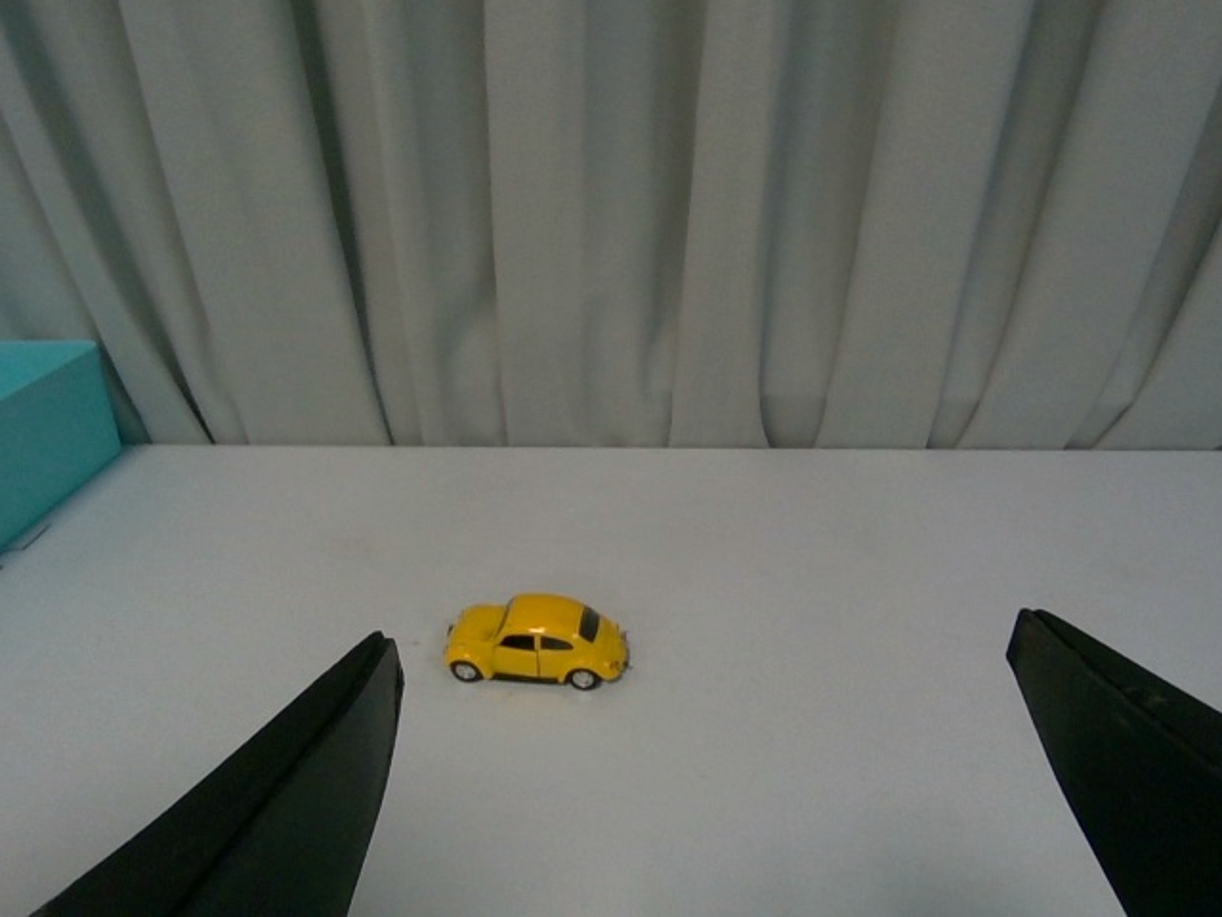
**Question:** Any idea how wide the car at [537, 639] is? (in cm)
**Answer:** Approx. 4.7cm

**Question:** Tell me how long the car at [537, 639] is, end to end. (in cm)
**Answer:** Approx. 10.1cm

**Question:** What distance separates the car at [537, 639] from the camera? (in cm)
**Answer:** Approx. 41.4cm

